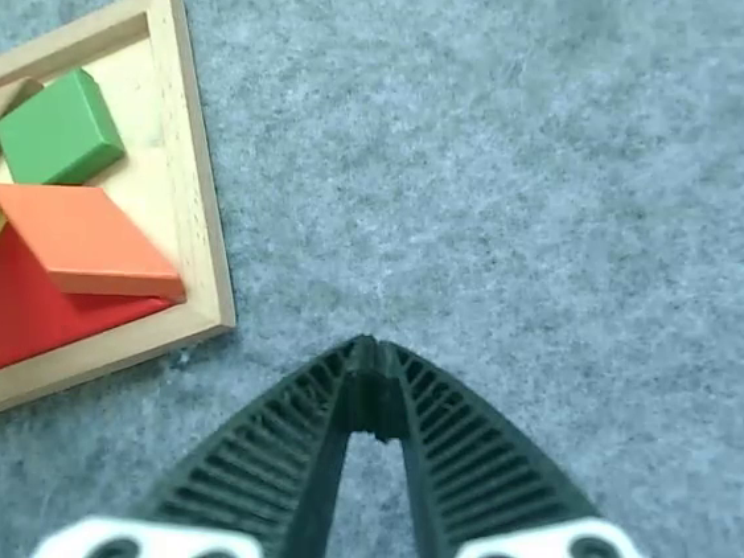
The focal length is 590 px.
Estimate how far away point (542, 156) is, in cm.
15.7
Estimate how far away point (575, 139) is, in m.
0.156
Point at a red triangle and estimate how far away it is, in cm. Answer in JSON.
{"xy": [27, 319], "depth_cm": 17.3}
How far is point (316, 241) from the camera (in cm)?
16.7
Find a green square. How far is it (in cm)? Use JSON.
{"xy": [60, 138], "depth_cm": 18.8}
